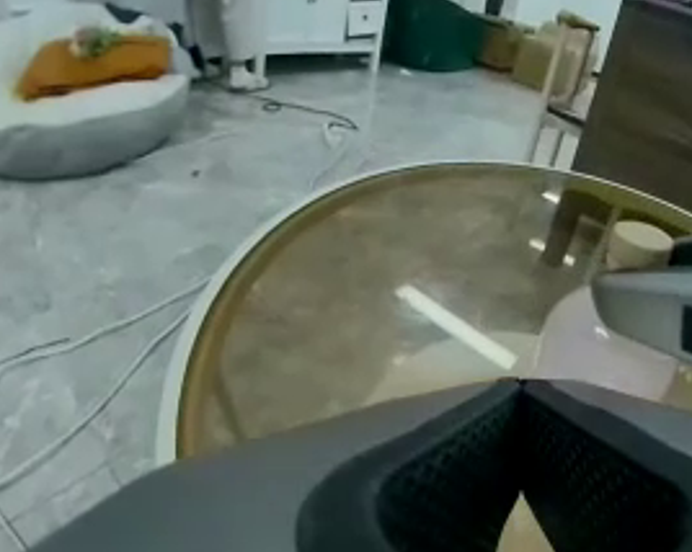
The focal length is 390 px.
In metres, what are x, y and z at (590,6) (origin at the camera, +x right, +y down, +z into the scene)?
(2.948, -3.571, 3.610)

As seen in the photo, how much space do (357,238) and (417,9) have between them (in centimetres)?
284.8

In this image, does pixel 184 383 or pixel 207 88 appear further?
pixel 207 88

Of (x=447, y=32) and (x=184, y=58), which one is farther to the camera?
(x=447, y=32)

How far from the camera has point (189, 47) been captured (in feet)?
6.466

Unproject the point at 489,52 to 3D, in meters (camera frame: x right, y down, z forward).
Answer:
(1.265, -2.187, 3.237)

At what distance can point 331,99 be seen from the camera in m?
2.034

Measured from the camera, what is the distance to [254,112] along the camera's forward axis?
1.783 metres

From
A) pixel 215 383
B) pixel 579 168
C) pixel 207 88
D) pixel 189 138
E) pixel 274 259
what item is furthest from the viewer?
pixel 207 88

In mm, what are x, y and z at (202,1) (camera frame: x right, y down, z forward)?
(-825, -1285, 1766)

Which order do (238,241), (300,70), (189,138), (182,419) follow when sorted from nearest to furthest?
(182,419), (238,241), (189,138), (300,70)

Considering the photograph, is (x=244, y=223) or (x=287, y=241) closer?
(x=287, y=241)

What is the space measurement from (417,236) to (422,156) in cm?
119.5

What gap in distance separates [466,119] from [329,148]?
92.8 centimetres

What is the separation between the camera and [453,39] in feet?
8.987

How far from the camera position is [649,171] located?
66.1 centimetres

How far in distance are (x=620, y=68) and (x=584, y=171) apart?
26.9 centimetres

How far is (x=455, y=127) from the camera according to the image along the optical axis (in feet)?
6.096

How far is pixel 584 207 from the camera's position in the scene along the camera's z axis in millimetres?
456

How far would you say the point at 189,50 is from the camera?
1969mm

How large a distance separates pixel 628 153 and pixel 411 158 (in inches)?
36.79

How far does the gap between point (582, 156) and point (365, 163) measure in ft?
2.758

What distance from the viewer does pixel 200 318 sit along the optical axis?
0.849 ft
